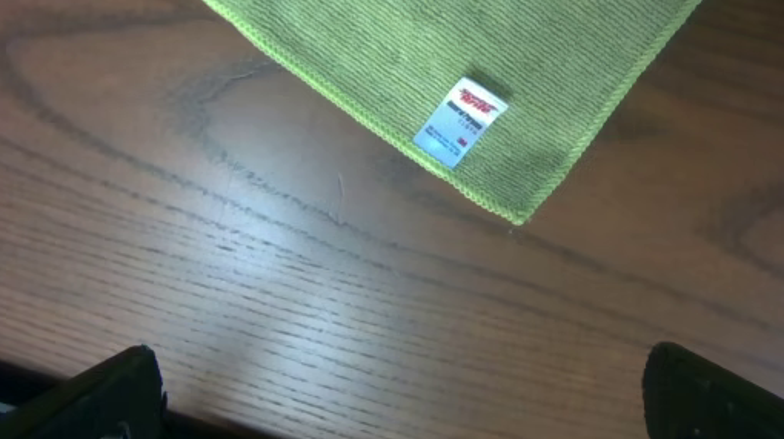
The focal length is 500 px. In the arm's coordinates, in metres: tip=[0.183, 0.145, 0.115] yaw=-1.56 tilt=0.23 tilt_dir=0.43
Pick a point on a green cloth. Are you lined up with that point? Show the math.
Green cloth: at (391, 9)
Where the gripper would land: (424, 216)
Error right in the picture ≈ -0.015 m
Error up in the picture ≈ 0.086 m
Picture right, in the arm's axes = (cos(yaw), sin(yaw)) = (cos(-1.56), sin(-1.56)) = (0.011, -1.000)
Picture up, in the arm's axes = (-sin(yaw), cos(yaw)) = (1.000, 0.011)
Move = error right * picture right + error up * picture up = -0.015 * (0.011, -1.000) + 0.086 * (1.000, 0.011) = (0.086, 0.016) m
New position = tip + move = (0.183, 0.145) + (0.086, 0.016) = (0.269, 0.161) m
Length of the move = sqrt(0.086^2 + 0.016^2) = 0.087 m
Lined up (within 0.02 m)? 0.087 >= 0.02, so no
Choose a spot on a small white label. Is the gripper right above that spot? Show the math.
Small white label: at (469, 109)
Where the gripper would land: (424, 216)
Error right in the picture ≈ 0.018 m
Error up in the picture ≈ 0.048 m
Picture right, in the arm's axes = (cos(yaw), sin(yaw)) = (cos(-1.56), sin(-1.56)) = (0.011, -1.000)
Picture up, in the arm's axes = (-sin(yaw), cos(yaw)) = (1.000, 0.011)
Move = error right * picture right + error up * picture up = 0.018 * (0.011, -1.000) + 0.048 * (1.000, 0.011) = (0.048, -0.017) m
New position = tip + move = (0.183, 0.145) + (0.048, -0.017) = (0.231, 0.128) m
Length of the move = sqrt(0.048^2 + (-0.017)^2) = 0.051 m
Lined up (within 0.02 m)? 0.051 >= 0.02, so no
